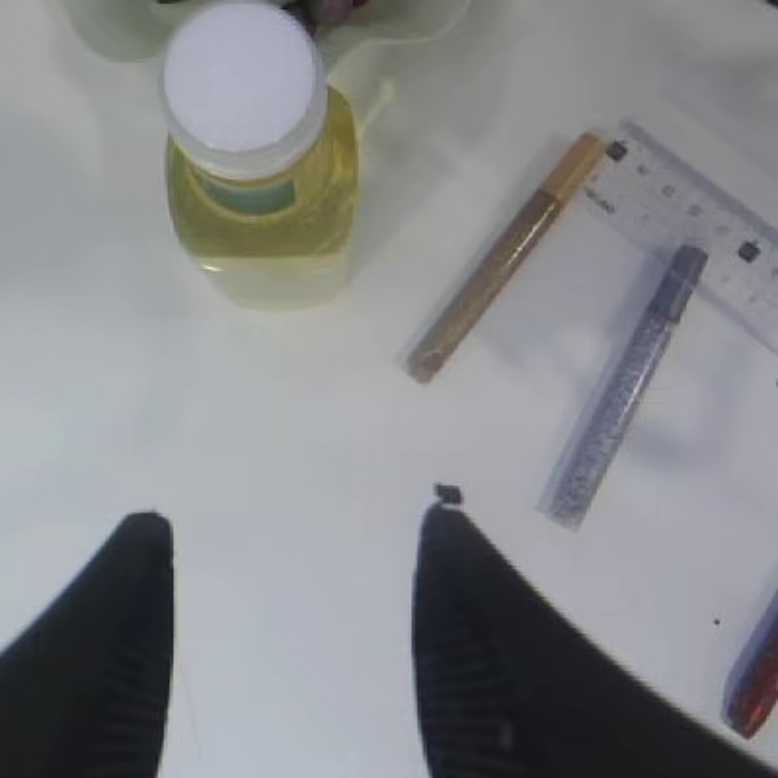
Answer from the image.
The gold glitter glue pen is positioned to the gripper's right.
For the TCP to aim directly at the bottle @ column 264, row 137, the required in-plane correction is 6 mm to the left and 33 mm up.
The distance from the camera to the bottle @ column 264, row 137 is 227 mm.
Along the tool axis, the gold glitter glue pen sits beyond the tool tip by 305 mm.
